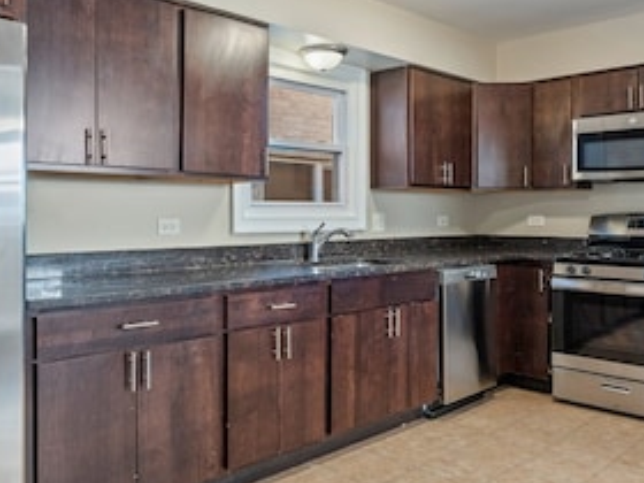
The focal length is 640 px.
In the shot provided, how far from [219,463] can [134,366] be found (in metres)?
0.62

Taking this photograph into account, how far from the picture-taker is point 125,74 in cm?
271

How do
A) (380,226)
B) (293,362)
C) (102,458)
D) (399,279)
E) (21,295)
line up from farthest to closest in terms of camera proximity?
(380,226) → (399,279) → (293,362) → (102,458) → (21,295)

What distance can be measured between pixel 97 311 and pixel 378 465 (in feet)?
5.32

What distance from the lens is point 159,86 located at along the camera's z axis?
2826 mm

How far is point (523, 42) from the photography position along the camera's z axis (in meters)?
4.88

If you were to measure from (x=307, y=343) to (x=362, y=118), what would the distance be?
184 centimetres

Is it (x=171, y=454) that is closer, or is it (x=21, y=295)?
(x=21, y=295)

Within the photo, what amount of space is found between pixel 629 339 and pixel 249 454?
2.45 metres

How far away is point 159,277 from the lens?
9.71ft

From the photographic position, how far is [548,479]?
307cm

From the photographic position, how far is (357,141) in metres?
4.31

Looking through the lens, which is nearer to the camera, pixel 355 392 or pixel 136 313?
pixel 136 313

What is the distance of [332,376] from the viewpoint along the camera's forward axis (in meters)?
3.22

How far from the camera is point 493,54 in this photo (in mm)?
5017

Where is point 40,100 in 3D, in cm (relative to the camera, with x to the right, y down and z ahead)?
(-111, -56, 246)

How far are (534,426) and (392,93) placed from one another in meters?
2.23

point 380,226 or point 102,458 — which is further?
point 380,226

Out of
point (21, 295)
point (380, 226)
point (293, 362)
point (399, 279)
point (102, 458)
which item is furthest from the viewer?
point (380, 226)

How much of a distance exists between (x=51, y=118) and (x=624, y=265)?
10.8ft

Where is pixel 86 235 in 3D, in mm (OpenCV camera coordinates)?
(-1094, -29, 2929)

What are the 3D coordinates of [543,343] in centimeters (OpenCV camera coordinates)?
(147, 68, 441)

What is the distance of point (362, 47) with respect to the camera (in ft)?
12.6
